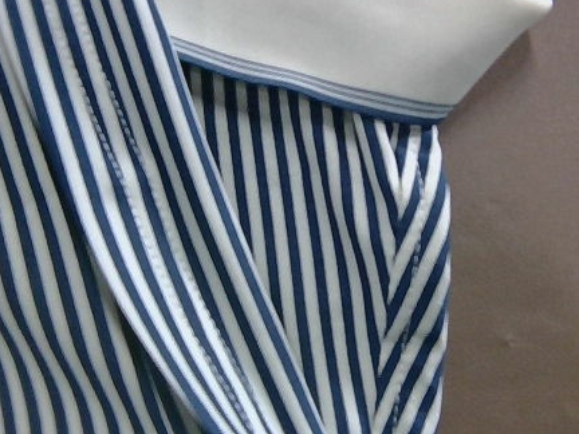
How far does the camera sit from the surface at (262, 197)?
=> 0.165 meters
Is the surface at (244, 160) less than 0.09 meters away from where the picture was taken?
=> no
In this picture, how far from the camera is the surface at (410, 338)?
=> 0.157 meters
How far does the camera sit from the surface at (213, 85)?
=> 0.173 meters
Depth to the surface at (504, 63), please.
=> 0.169 meters
